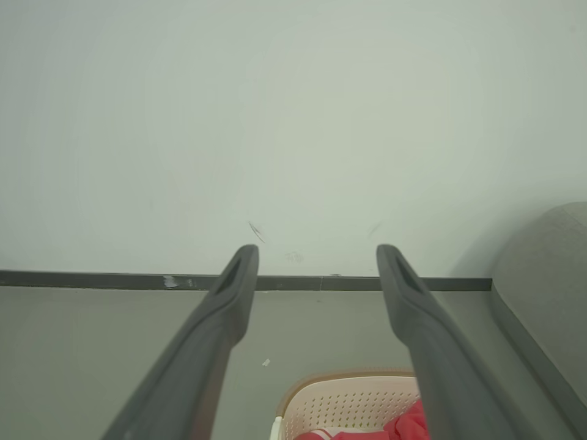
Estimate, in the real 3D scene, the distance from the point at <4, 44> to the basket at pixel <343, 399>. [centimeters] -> 72.7 centimetres or so.
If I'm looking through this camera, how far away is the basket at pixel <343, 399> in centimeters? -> It's about 43.9 centimetres away.
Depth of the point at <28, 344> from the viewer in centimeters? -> Depth: 58.4 centimetres.
